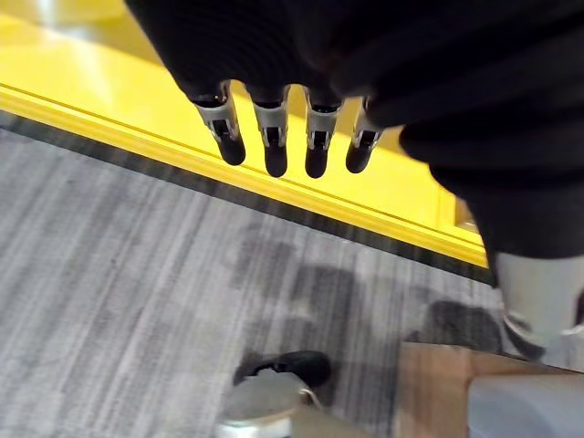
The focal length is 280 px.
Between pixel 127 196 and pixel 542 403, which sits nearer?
pixel 542 403

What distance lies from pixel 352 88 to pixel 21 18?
703mm

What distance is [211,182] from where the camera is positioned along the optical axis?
2.058ft

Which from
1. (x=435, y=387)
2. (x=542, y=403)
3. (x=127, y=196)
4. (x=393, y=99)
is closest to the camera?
(x=393, y=99)

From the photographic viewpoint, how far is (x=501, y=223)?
125 millimetres

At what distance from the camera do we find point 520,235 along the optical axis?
126 mm

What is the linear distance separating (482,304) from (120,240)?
779mm

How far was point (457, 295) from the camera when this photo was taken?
2.128ft

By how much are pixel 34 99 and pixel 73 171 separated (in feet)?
0.596

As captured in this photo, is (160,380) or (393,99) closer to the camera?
(393,99)

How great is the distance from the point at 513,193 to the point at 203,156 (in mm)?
420

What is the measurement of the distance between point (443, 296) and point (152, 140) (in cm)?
64.6

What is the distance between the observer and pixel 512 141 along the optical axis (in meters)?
0.066

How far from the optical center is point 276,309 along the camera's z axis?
0.568 m

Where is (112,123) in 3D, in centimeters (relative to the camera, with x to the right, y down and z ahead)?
(-27.7, -16.7, 43.0)

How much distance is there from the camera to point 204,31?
0.198 ft

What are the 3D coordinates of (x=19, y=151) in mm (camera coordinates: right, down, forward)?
(-556, -168, 570)

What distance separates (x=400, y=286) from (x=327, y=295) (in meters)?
0.168

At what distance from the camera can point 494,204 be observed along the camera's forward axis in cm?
8.9

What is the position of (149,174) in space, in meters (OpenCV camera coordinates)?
(-0.314, -0.128, 0.606)

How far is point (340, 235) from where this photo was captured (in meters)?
0.643

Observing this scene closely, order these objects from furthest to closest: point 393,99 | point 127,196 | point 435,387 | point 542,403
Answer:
point 127,196, point 435,387, point 542,403, point 393,99
